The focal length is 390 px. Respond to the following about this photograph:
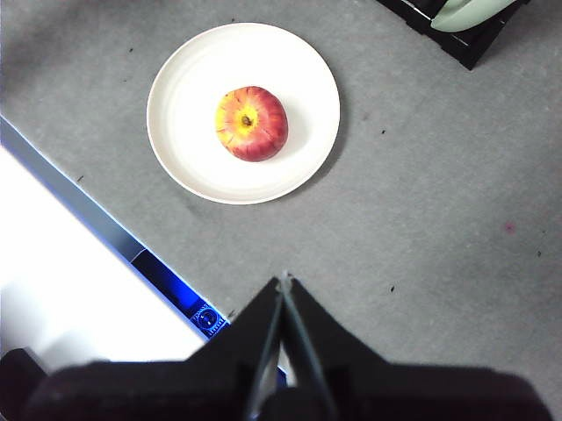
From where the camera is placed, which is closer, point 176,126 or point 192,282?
point 192,282

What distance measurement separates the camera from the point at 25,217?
412 mm

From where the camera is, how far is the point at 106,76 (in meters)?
0.45

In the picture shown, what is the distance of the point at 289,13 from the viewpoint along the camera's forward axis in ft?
1.50

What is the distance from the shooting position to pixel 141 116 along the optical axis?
438 mm

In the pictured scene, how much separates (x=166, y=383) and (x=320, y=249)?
1.159ft

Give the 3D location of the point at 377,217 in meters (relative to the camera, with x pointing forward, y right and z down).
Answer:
(0.406, 0.092, 0.009)

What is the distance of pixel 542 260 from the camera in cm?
39.0

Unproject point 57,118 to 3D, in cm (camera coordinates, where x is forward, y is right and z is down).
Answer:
(44.1, -25.5, -10.0)

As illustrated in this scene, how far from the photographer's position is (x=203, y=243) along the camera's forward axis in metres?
0.41

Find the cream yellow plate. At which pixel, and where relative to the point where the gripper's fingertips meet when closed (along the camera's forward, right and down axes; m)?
(189, 141), offset (0.289, -0.105, -0.098)

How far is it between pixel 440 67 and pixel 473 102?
0.05 m

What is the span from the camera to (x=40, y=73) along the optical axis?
0.45 metres

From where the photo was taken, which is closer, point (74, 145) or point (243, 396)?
point (243, 396)

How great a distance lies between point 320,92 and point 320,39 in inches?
2.92

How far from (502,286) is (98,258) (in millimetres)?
400

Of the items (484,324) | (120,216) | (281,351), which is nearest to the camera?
(281,351)

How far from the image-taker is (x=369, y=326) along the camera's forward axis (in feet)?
1.27
